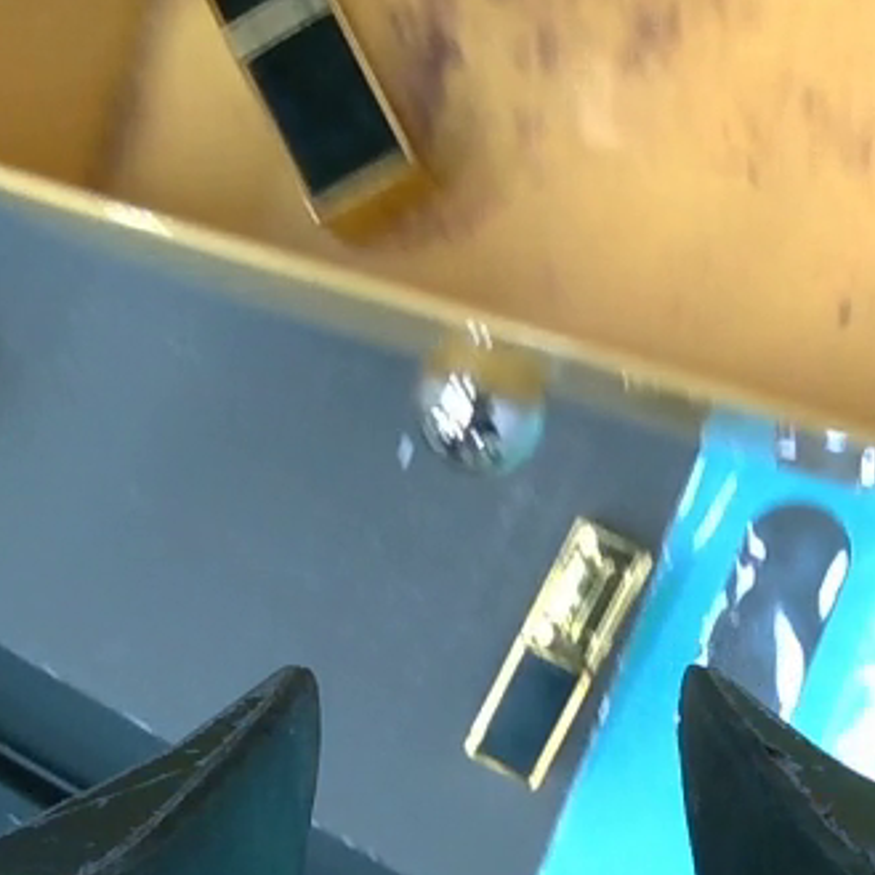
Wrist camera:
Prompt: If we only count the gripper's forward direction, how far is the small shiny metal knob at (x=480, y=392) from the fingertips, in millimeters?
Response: In the pointing direction, the distance still to close between the jaws and the small shiny metal knob at (x=480, y=392) is 50 mm.

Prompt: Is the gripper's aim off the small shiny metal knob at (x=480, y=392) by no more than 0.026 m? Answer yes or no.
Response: yes

